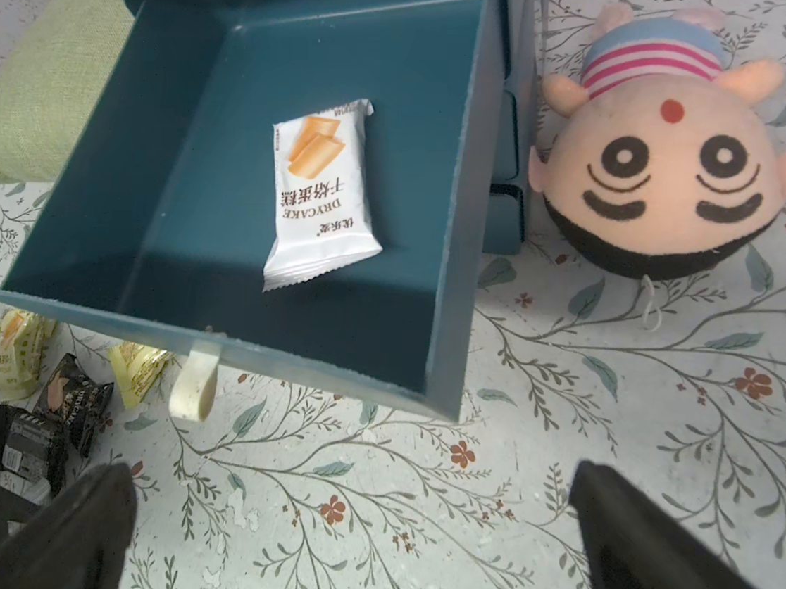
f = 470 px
Drawing a vertical line through the black packet seen at (77, 400), how many of the white packet seen at (326, 238) and the black packet seen at (77, 400) lie strictly to its right in the picture: none or one?
Answer:
one
To separate the black packet seen at (77, 400) from the gripper, is it good advice to move the black packet seen at (77, 400) toward the camera image's right?
Answer:
no
